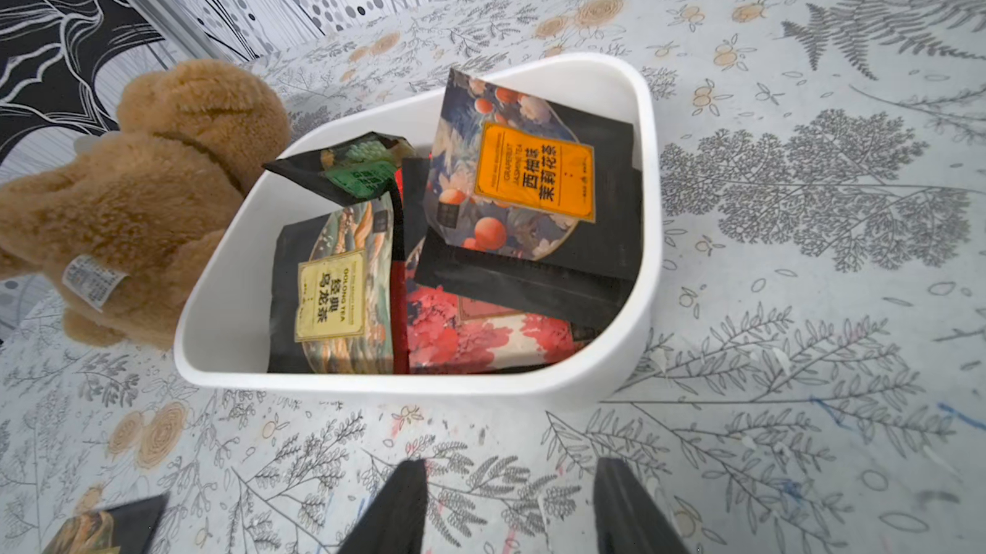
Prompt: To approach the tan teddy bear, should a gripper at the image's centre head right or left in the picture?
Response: Left

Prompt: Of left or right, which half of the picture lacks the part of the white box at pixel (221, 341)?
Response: Right

